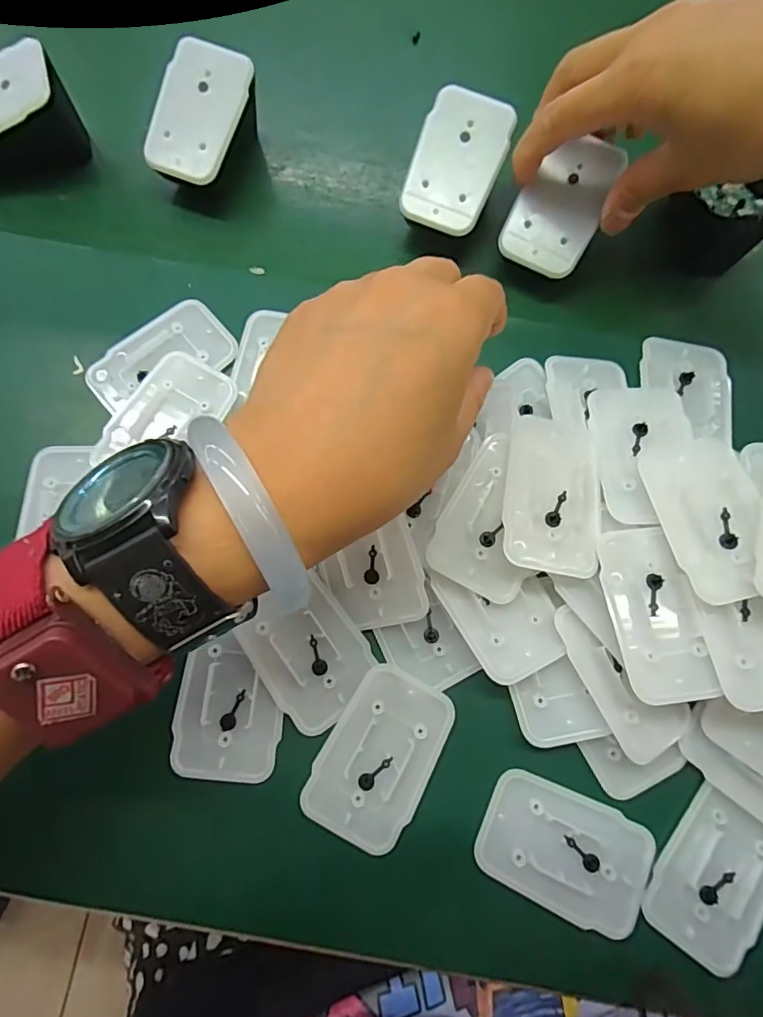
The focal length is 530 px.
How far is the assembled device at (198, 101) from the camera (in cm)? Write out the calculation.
Opposite edges: (220, 46), (175, 181)
Real size ≈ 7.8 cm
Size in the image = √((220 - 175)² + (181 - 46)²) = 142 px
Depth = focal length × real size / size in the image = 530 × 7.8 / 142 = 29.1 cm
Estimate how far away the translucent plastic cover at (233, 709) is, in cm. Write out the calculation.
Opposite edges: (229, 633), (229, 783)
Real size ≈ 6.4 cm
Size in the image = 783 - 633 = 150 px
Depth = focal length × real size / size in the image = 530 × 6.4 / 150 = 22.6 cm
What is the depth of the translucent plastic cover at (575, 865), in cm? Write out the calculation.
Opposite edges: (482, 820), (644, 888)
Real size ≈ 7.2 cm
Size in the image = √((644 - 482)² + (888 - 820)²) = 176 px
Depth = focal length × real size / size in the image = 530 × 7.2 / 176 = 21.7 cm
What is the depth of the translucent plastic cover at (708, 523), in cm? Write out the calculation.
Opposite edges: (685, 442), (750, 598)
Real size ≈ 7.0 cm
Size in the image = √((750 - 685)² + (598 - 442)²) = 169 px
Depth = focal length × real size / size in the image = 530 × 7.0 / 169 = 22.0 cm
